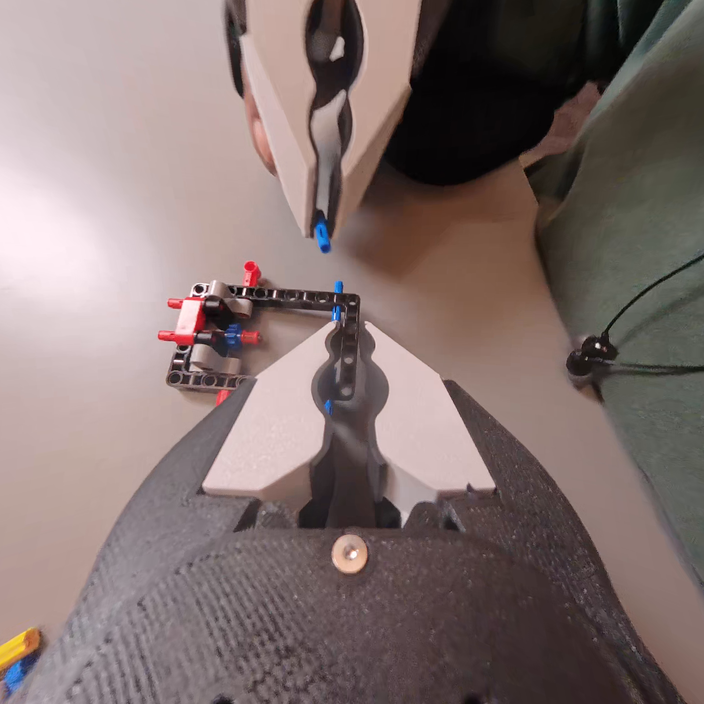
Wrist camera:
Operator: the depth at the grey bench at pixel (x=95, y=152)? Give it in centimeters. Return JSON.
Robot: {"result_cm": 18.0}
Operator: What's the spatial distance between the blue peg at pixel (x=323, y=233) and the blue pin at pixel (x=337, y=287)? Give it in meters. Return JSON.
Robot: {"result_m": 0.041}
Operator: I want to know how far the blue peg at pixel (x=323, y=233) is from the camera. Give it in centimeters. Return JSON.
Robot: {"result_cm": 12.1}
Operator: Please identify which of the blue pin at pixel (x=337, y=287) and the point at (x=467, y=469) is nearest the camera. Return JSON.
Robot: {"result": "point at (x=467, y=469)"}
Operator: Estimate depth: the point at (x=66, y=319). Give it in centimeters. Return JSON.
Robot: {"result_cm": 14.6}
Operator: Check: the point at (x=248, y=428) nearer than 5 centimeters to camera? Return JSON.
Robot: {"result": false}
